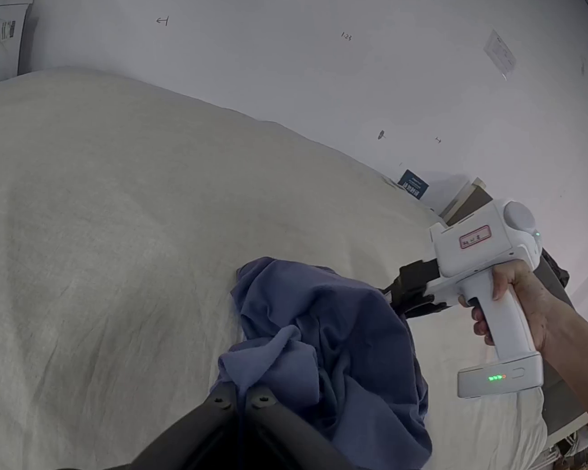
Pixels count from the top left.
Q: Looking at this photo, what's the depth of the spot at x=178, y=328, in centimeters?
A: 18.6 centimeters.
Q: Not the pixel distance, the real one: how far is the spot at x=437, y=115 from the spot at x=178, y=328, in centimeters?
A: 128.5 centimeters.
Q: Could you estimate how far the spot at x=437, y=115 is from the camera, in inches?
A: 39.3 inches.
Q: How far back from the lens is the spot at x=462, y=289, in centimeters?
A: 24.5 centimeters.
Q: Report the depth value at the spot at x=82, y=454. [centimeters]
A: 7.7 centimeters.
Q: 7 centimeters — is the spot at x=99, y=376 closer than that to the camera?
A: No.
